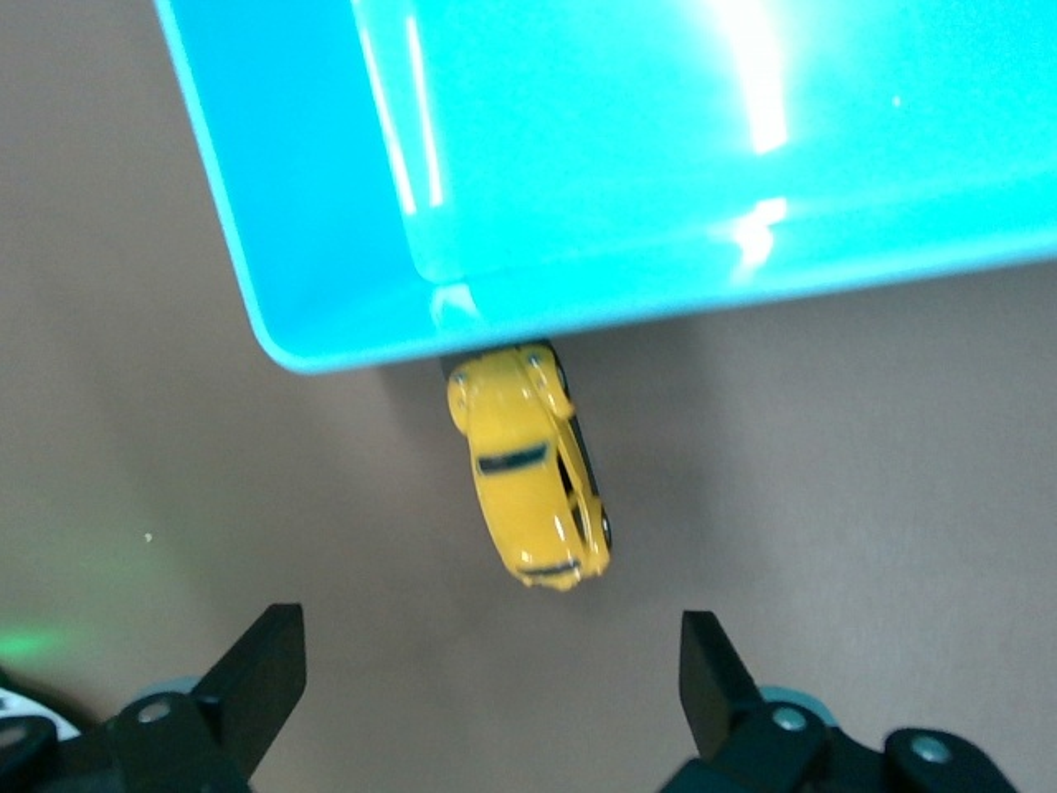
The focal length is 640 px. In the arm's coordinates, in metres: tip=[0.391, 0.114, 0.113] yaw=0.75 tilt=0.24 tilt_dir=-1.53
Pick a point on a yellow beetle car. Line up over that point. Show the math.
Yellow beetle car: at (512, 408)
Spot straight below the gripper: (543, 503)
Offset right in the picture ≈ -0.013 m
Offset up in the picture ≈ 0.035 m
Picture right, in the arm's axes = (cos(yaw), sin(yaw)) = (cos(0.75), sin(0.75)) = (0.732, 0.682)
Picture up, in the arm's axes = (-sin(yaw), cos(yaw)) = (-0.682, 0.732)
Move = offset right · picture right + offset up · picture up = -0.013 · (0.732, 0.682) + 0.035 · (-0.682, 0.732) = (-0.033, 0.017) m
Goal = tip + move = (0.391, 0.114) + (-0.033, 0.017) = (0.358, 0.131) m
Length of the move = √((-0.033)² + 0.017²) = 0.037 m
Lined up before moving (within 0.02 m)? 0.037 ≥ 0.02, so no
